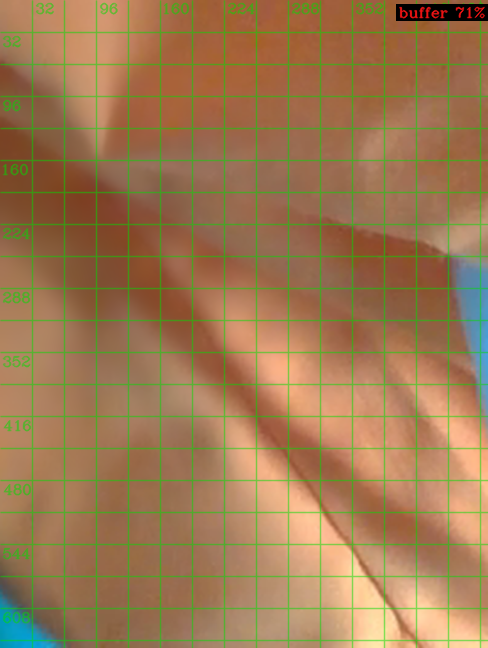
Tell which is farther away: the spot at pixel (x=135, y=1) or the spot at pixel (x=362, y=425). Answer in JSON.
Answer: {"answer": "spot at pixel (x=362, y=425)"}
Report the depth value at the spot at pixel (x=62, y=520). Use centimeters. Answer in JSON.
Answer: {"answer_cm": 11.0}
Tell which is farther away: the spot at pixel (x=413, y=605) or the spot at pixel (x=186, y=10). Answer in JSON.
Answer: {"answer": "spot at pixel (x=413, y=605)"}
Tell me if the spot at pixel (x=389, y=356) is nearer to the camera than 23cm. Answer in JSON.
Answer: {"answer": true}
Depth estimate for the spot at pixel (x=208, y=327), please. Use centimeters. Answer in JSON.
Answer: {"answer_cm": 10.9}
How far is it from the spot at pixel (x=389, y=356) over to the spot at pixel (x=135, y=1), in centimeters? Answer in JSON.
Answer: {"answer_cm": 5.0}
